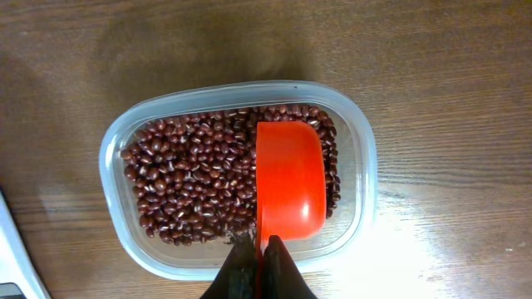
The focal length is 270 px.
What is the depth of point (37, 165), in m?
0.237
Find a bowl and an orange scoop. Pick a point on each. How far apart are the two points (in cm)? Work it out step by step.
Bowl: pixel (181, 262), depth ≈ 18.1 cm
Orange scoop: pixel (291, 173), depth ≈ 10.8 cm
Offset in the image plane ≈ 9.4 cm
Depth offset = 18.1 − 10.8 = 7.3 cm
Total distance = √(offset in the image plane² + depth offset²) = √(9.4² + 7.3²) = 11.9 cm
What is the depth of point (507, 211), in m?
0.238
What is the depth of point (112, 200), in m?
0.161
